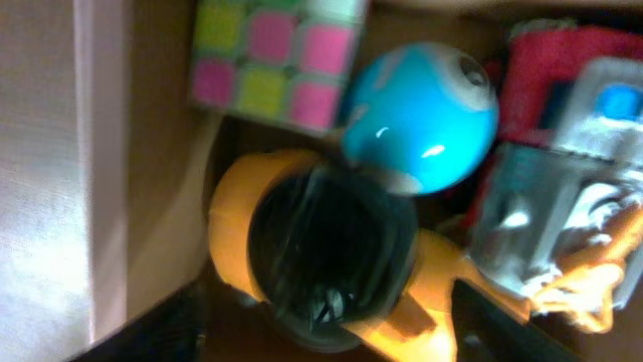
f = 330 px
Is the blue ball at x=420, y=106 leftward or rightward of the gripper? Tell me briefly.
In this image, the blue ball at x=420, y=106 sits on the gripper's right.
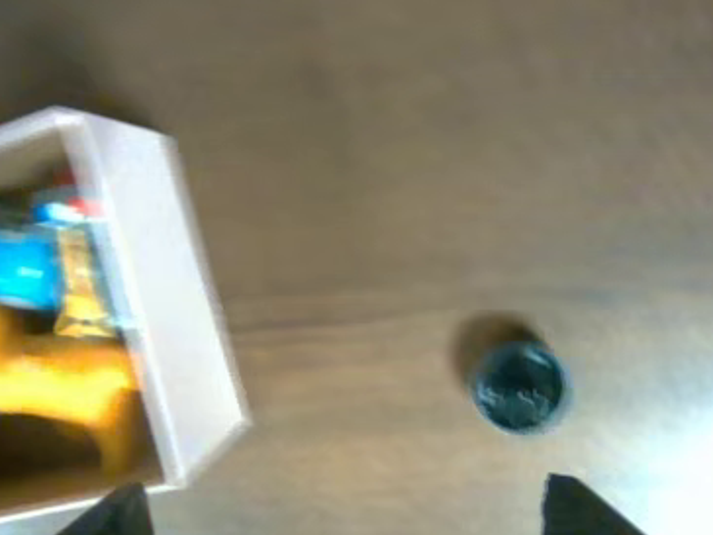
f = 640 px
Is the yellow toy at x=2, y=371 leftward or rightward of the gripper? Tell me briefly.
In this image, the yellow toy at x=2, y=371 sits on the gripper's left.
